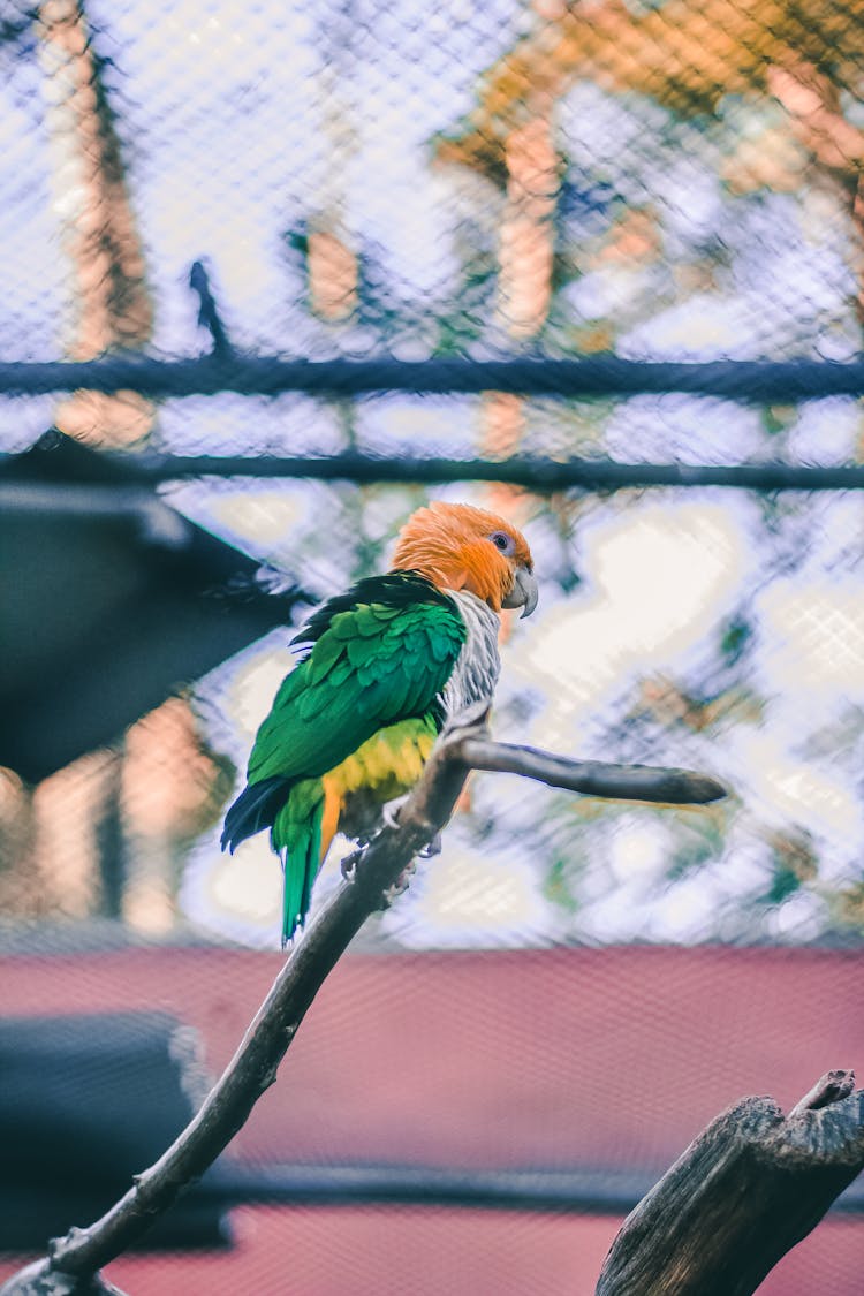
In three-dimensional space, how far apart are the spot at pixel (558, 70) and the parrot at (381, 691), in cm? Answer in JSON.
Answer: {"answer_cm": 33.9}
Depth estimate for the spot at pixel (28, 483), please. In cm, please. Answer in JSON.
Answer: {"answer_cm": 78.3}
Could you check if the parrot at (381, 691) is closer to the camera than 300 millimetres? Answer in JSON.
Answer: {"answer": false}
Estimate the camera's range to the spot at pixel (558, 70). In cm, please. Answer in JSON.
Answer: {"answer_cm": 81.5}
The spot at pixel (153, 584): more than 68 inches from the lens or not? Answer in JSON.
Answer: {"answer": false}
